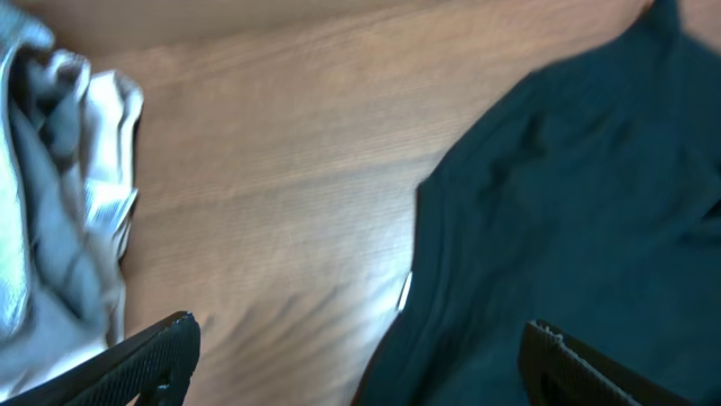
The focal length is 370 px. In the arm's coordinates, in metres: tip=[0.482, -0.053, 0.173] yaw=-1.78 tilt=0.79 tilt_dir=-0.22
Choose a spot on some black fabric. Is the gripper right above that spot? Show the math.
Black fabric: at (569, 223)
Where the gripper would land: (357, 332)
Error right in the image ≈ 0.168 m
Error up in the image ≈ 0.083 m
Image right, in the arm's axes = (cos(yaw), sin(yaw)) = (cos(-1.78), sin(-1.78)) = (-0.208, -0.978)
Image up, in the arm's axes = (-sin(yaw), cos(yaw)) = (0.978, -0.208)
Move = error right · image right + error up · image up = 0.168 · (-0.208, -0.978) + 0.083 · (0.978, -0.208) = (0.046, -0.182) m
New position = tip + move = (0.482, -0.053) + (0.046, -0.182) = (0.528, -0.235) m
Distance to move = √(0.046² + (-0.182)²) = 0.188 m
Lined up (within 0.02 m)? 0.188 ≥ 0.02, so no
